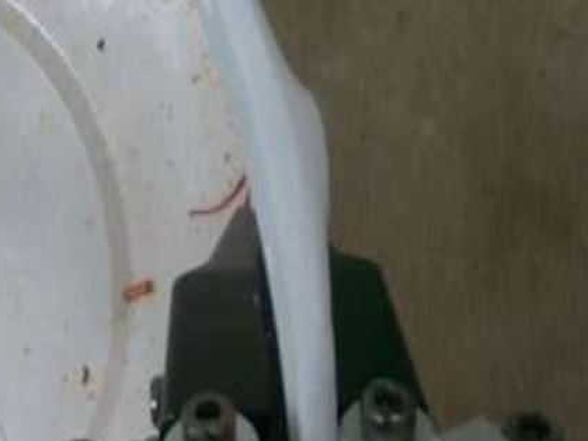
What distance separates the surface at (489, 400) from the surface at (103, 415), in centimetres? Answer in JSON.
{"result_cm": 64.9}
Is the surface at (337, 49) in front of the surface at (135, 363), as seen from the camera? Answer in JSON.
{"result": false}
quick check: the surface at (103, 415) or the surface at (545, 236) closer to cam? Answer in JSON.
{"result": "surface at (103, 415)"}
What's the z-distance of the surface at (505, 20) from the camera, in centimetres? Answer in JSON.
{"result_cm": 67.8}
